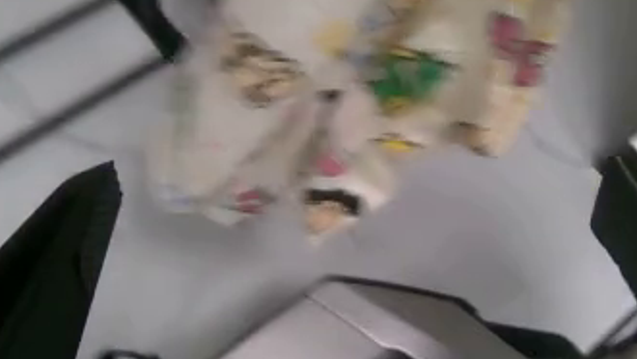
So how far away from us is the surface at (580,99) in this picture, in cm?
about 109.7 cm

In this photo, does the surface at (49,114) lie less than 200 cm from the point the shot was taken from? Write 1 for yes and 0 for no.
1

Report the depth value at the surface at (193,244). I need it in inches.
about 34.3 in

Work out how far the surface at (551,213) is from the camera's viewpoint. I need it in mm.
about 993 mm

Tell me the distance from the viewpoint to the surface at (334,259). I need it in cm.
about 89.9 cm

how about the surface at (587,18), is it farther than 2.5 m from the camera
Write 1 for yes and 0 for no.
0

